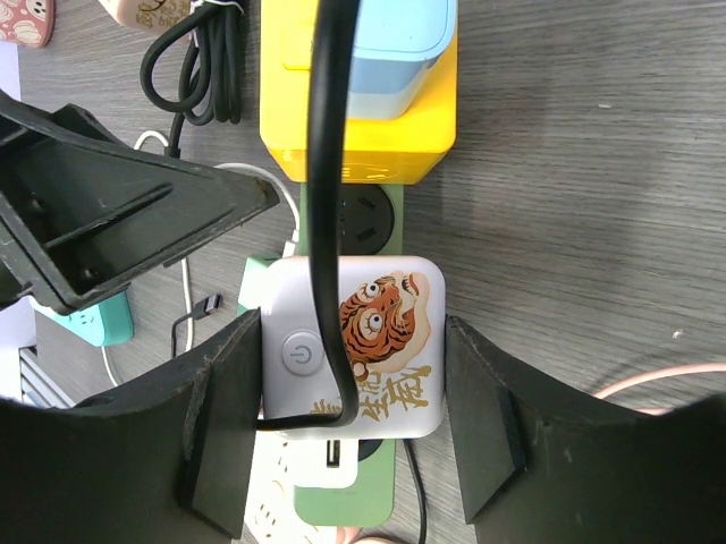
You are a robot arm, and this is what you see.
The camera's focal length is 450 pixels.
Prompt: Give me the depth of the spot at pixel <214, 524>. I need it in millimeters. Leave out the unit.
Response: 92

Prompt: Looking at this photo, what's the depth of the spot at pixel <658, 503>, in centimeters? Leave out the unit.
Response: 4.6

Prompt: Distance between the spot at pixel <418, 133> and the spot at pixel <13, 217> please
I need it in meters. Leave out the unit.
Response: 0.139

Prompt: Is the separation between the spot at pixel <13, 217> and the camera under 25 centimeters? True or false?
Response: True.

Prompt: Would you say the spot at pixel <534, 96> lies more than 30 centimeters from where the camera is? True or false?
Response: False.

